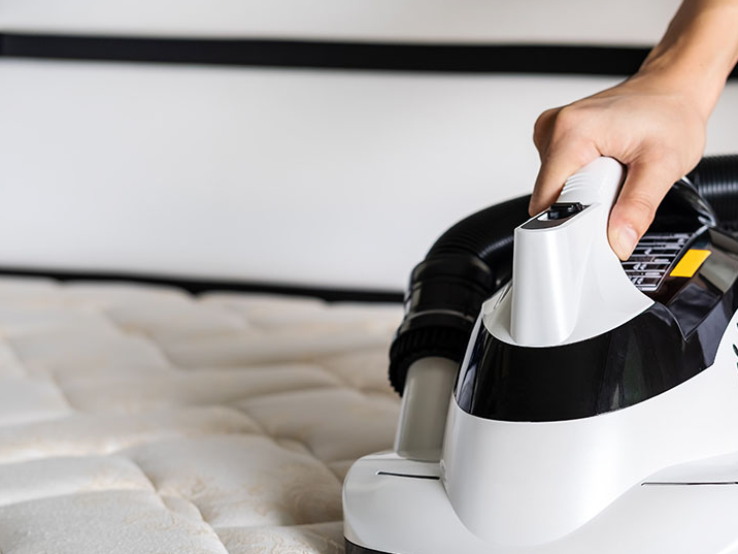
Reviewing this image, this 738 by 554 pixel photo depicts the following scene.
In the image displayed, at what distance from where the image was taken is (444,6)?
186 centimetres

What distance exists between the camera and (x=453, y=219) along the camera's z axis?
1917 millimetres

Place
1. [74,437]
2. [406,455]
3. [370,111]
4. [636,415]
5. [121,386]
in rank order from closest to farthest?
1. [636,415]
2. [406,455]
3. [74,437]
4. [121,386]
5. [370,111]

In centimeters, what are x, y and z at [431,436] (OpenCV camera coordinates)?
(4, 11, 74)

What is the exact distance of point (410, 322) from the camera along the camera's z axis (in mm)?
846

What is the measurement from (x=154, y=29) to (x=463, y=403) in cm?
153

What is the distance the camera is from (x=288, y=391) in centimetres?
121

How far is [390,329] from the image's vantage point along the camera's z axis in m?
1.58

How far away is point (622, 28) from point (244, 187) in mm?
758

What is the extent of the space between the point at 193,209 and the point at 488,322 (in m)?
1.47

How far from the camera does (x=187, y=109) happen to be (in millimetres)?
2002

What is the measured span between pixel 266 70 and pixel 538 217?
1.43 m

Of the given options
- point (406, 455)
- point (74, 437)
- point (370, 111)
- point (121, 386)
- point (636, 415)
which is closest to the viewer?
point (636, 415)

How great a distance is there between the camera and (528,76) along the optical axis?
1832 mm

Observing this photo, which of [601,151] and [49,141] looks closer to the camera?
[601,151]

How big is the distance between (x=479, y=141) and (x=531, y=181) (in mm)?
117

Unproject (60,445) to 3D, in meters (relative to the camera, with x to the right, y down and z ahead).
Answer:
(-0.29, 0.16, 0.99)

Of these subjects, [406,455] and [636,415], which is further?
[406,455]

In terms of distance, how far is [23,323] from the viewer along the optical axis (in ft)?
5.00

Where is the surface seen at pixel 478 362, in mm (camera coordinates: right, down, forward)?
(67, 52, 634)

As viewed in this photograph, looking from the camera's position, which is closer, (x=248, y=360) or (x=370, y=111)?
(x=248, y=360)

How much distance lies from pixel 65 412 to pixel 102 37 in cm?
109

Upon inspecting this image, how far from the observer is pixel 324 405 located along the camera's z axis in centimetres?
111
